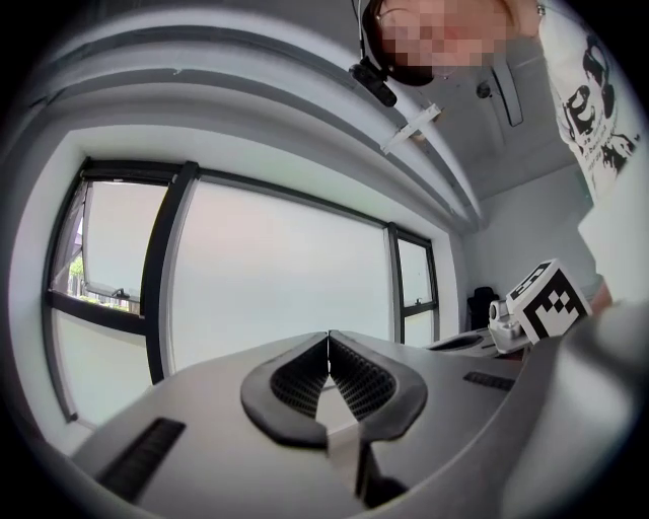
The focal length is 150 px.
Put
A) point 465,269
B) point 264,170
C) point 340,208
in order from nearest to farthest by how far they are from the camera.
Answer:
point 264,170 < point 340,208 < point 465,269

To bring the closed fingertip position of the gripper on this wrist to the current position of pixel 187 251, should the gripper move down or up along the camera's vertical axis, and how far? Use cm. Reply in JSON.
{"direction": "up", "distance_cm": 8.7}

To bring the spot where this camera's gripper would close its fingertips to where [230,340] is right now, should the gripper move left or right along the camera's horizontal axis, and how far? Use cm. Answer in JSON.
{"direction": "left", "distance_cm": 50.0}

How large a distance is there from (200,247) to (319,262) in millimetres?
722

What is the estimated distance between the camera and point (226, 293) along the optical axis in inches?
27.75

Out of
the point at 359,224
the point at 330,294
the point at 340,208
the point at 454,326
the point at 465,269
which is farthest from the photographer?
the point at 465,269

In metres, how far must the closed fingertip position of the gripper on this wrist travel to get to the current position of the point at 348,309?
1.026

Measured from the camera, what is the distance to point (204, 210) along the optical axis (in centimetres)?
71.4

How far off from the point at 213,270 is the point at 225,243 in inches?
6.18

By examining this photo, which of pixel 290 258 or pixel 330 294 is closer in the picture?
pixel 290 258

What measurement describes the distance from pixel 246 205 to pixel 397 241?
4.362 feet

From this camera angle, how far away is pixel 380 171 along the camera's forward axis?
108.3cm

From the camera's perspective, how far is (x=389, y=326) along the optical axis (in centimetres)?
126.0

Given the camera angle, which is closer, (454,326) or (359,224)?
(359,224)

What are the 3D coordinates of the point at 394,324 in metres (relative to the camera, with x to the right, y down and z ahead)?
(0.621, 0.602, 1.253)

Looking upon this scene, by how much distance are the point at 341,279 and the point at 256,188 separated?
842 millimetres

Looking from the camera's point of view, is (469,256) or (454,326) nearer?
(454,326)

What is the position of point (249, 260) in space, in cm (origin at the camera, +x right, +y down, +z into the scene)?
(-42.5, 0.9, 80.4)

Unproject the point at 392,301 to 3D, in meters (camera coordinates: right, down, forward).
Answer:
(0.612, 0.397, 1.312)

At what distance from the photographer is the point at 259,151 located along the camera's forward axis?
2.127 ft

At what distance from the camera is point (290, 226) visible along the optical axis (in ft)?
3.204

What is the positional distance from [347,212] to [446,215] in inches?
57.38

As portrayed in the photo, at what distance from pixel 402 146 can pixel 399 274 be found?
3.425ft

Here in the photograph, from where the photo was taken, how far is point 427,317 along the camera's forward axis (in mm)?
1622

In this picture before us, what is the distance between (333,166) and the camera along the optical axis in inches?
31.98

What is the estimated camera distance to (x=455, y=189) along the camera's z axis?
1227 mm

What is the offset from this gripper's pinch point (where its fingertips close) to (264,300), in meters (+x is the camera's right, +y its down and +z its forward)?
(-0.351, 0.181, 0.689)
